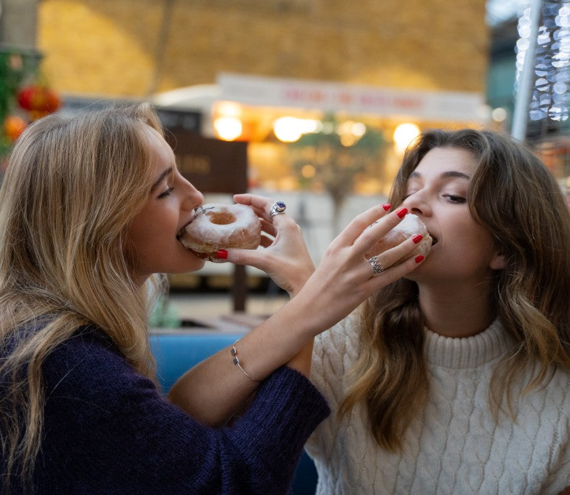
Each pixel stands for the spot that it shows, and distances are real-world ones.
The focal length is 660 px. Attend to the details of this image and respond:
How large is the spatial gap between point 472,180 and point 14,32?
454cm

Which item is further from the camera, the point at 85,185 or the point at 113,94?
the point at 113,94

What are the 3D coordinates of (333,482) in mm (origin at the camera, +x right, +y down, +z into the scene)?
(122, 590, 1663)

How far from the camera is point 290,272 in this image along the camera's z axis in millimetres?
1405

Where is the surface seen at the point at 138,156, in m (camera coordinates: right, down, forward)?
(-0.30, -0.19, 1.36)

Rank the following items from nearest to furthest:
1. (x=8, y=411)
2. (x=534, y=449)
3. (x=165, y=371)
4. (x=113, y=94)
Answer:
(x=8, y=411)
(x=534, y=449)
(x=165, y=371)
(x=113, y=94)

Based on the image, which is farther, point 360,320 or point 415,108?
point 415,108

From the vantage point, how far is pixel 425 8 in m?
12.7

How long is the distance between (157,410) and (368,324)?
27.5 inches

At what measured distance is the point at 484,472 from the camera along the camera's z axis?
1.53 m

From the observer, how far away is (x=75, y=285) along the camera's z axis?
4.24 ft

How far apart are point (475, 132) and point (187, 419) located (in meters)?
1.00

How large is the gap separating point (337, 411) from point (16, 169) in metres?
0.93

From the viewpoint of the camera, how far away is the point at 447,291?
163cm

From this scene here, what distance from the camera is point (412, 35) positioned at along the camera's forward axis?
41.4 ft

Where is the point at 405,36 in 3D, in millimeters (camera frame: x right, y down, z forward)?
(2297, -4003, 12594)

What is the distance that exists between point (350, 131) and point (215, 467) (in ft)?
25.8

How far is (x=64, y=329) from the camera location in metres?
1.22

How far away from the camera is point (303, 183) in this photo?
867 cm

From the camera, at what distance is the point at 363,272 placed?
1294mm

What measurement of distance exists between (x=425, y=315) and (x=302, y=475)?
76 centimetres

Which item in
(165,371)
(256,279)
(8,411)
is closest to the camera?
(8,411)

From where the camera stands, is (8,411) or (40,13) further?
(40,13)
